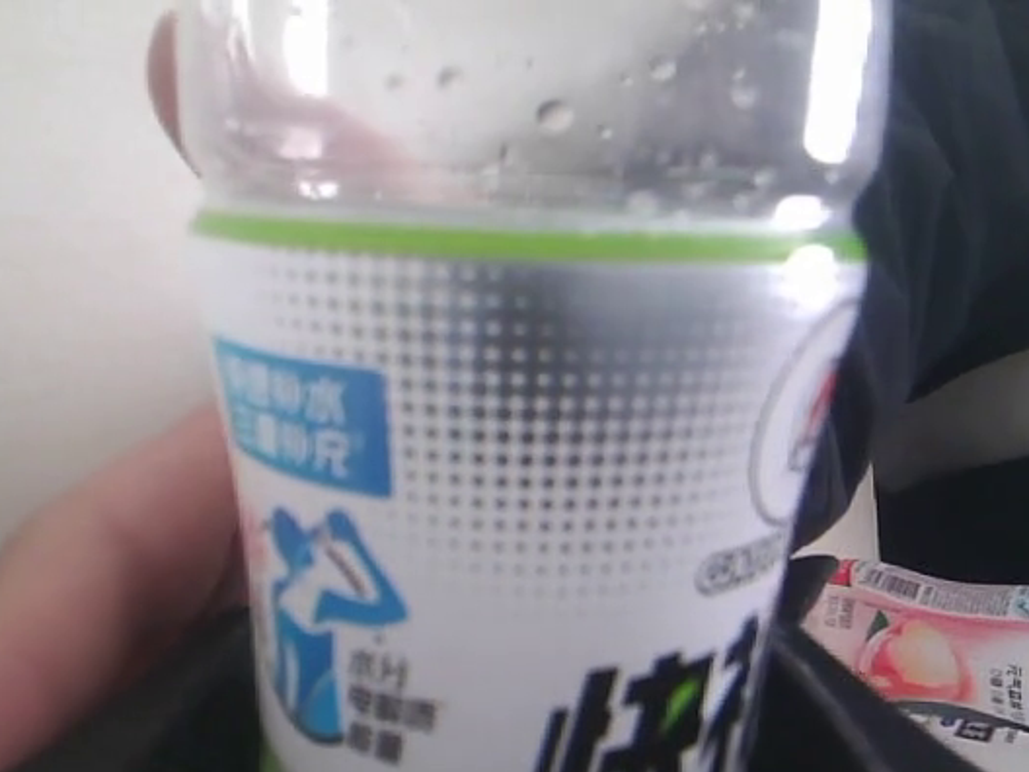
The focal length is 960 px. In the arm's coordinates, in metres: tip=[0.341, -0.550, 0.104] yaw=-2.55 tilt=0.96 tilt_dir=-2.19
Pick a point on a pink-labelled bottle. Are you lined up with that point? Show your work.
Pink-labelled bottle: pixel (979, 654)
Spot straight below the gripper: (23, 562)
Error right in the image ~ 0.359 m
Error up in the image ~ -0.086 m
Image right, in the arm's axes = (cos(yaw), sin(yaw)) = (cos(-2.55), sin(-2.55)) = (-0.830, -0.558)
Image up, in the arm's axes = (-sin(yaw), cos(yaw)) = (0.558, -0.830)
Move = error right * image right + error up * image up = 0.359 * (-0.830, -0.558) + (-0.086) * (0.558, -0.830) = (-0.346, -0.129) m
Target = tip + move = (0.341, -0.550) + (-0.346, -0.129) = (-0.005, -0.679) m
Length of the move = sqrt((-0.346)**2 + (-0.129)**2) = 0.369 m
Lined up (within 0.02 m)? 0.369 >= 0.02, so no
